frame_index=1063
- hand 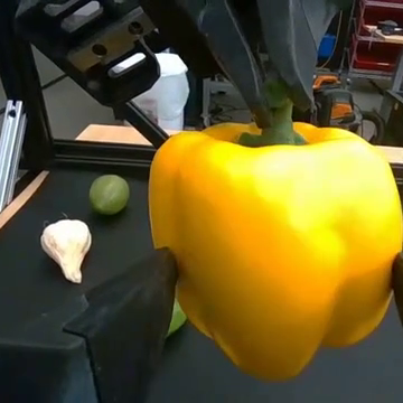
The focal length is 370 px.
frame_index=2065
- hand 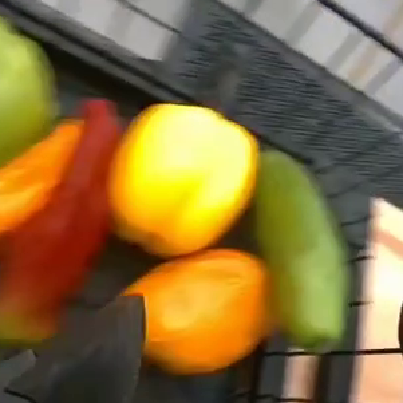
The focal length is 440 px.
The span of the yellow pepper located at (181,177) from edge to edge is 7.0 cm.
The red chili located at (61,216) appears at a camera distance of 20.2 cm.
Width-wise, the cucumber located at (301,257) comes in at 4.3 cm.
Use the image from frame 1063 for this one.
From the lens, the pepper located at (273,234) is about 8.7 cm away.
